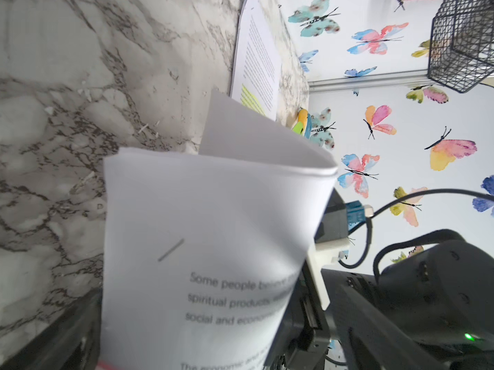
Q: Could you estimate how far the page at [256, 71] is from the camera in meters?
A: about 0.356 m
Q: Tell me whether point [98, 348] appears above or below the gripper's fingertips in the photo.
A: below
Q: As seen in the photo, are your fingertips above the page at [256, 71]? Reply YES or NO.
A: NO
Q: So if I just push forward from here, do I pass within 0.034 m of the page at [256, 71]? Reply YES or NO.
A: NO
